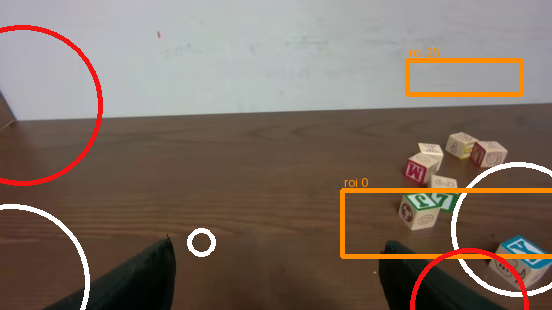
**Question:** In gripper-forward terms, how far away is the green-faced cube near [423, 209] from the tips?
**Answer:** 17.5 cm from the fingertips.

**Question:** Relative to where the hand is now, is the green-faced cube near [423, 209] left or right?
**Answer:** Right for the green-faced cube near [423, 209].

